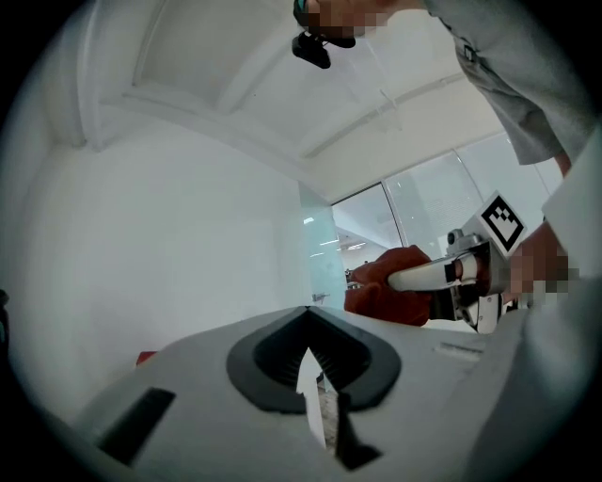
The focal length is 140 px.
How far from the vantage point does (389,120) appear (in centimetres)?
146.7

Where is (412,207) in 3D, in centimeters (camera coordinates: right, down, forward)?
(153.8, -45.4, 167.6)

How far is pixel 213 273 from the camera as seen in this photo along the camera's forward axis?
0.87 meters

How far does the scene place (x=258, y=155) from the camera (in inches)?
60.43

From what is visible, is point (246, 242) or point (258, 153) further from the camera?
point (258, 153)

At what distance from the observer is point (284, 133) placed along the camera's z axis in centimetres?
182.5

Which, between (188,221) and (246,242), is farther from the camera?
(246,242)

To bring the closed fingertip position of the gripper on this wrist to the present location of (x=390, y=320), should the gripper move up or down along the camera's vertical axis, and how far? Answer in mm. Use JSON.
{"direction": "down", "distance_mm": 36}

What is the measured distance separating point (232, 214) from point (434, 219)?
7.870 ft

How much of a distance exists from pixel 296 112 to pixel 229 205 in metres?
1.63

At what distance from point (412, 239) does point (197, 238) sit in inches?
97.22

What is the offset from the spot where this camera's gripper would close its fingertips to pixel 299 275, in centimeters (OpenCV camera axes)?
(-4.0, 31.2, 132.4)

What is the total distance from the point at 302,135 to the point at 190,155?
1.62 m

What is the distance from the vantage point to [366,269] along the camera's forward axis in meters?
0.16

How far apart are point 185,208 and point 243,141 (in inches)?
44.27

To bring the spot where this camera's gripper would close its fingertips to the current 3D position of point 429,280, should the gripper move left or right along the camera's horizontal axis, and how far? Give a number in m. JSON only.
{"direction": "right", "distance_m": 0.120}

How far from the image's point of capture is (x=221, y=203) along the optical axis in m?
1.05

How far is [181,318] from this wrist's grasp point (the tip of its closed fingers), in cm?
98.7

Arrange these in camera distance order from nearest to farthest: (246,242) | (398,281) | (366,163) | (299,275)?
(398,281), (246,242), (299,275), (366,163)

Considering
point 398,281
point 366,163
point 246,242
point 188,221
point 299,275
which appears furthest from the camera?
point 366,163

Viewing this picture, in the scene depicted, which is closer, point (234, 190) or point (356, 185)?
point (234, 190)

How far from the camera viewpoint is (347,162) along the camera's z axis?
78.15 inches

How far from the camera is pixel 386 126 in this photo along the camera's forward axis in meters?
1.53

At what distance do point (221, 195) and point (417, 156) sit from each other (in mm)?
2387

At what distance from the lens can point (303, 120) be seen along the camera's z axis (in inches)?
65.84

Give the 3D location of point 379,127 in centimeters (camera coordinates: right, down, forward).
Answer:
(111.1, -162.8, 158.5)

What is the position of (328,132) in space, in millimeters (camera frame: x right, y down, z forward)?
(391, -1621, 1817)
